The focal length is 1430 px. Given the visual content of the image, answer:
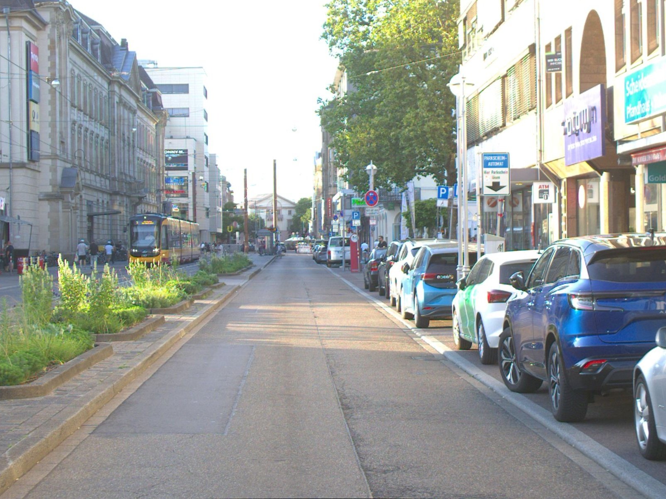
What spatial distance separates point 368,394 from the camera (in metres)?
15.3

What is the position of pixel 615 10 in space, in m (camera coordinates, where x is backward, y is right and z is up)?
(-30.74, 6.08, 5.11)

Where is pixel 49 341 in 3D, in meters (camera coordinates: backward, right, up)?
(-16.81, -3.35, -1.08)

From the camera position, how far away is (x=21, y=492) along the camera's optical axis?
8.94 meters

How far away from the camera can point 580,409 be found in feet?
39.9

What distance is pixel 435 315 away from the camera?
26.2m

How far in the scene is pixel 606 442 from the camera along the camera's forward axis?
37.6 ft

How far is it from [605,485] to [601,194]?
29800 millimetres

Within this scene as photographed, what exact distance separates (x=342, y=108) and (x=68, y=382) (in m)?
62.6

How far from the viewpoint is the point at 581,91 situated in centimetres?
3524

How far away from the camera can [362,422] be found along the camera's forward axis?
42.5ft

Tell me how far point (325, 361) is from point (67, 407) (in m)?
7.16

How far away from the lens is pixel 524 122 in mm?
43690

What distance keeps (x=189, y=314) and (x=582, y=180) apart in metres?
13.4

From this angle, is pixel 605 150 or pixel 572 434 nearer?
pixel 572 434

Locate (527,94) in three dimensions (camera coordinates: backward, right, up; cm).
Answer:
(-4244, 578, 458)

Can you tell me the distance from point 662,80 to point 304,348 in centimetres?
732

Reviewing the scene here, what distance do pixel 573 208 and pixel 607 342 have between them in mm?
27204

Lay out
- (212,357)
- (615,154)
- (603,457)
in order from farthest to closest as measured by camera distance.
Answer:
(615,154) → (212,357) → (603,457)

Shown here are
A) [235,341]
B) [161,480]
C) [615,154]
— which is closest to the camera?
[161,480]

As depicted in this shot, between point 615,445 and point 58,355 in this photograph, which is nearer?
point 615,445

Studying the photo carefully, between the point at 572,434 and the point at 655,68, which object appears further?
the point at 655,68

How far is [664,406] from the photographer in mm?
9897
